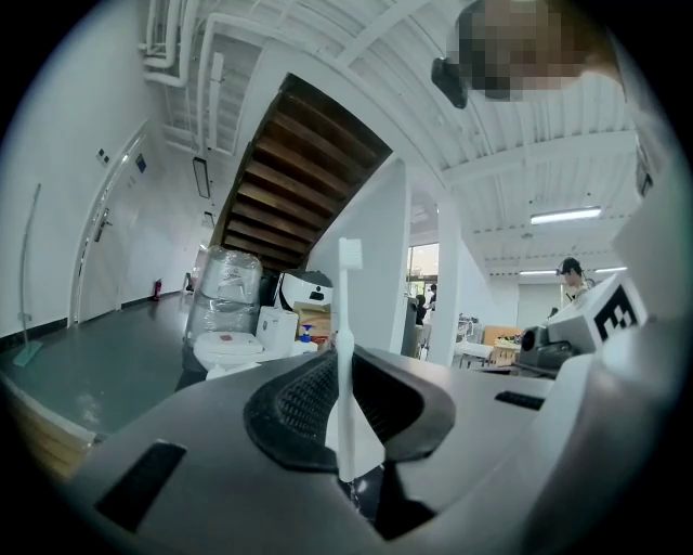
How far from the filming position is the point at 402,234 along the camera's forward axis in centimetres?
132.5

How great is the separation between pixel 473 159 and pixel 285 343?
8.684ft

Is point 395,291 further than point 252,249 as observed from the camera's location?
No

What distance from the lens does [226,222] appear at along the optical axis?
1732mm

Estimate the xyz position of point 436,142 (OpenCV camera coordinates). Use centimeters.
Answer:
(98.5, -142.1, 133.7)

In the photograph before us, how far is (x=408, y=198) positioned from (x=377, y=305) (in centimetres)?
103.5

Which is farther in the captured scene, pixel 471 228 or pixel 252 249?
pixel 471 228

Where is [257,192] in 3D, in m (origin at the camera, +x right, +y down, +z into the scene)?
(-0.990, -0.917, 1.587)

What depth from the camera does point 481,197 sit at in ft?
6.255

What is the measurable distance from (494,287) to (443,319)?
5434 mm

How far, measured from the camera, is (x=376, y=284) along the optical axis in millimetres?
1403

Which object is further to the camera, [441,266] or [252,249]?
[252,249]

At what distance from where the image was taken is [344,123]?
122.2 cm

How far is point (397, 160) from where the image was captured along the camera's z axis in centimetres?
156.5

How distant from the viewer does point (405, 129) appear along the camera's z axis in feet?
3.666

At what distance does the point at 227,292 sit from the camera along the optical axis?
114.3cm

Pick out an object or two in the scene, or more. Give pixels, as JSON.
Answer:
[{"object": "white toothbrush", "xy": [347, 357]}]

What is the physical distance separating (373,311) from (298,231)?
58.65 inches
